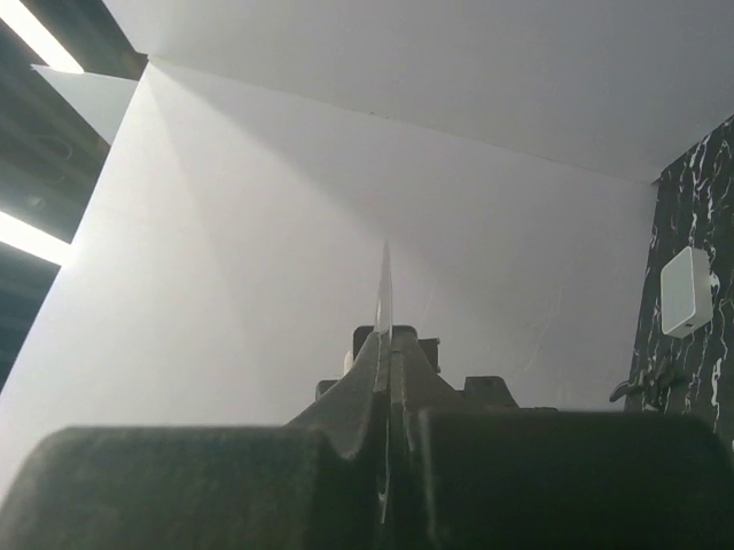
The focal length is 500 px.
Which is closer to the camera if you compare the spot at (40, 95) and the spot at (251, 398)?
The spot at (251, 398)
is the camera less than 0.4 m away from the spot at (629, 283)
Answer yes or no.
No
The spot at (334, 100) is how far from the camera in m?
~0.884 m
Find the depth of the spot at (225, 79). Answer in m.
~0.930 m
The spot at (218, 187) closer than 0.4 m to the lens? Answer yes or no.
No
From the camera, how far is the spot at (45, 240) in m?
~2.207 m
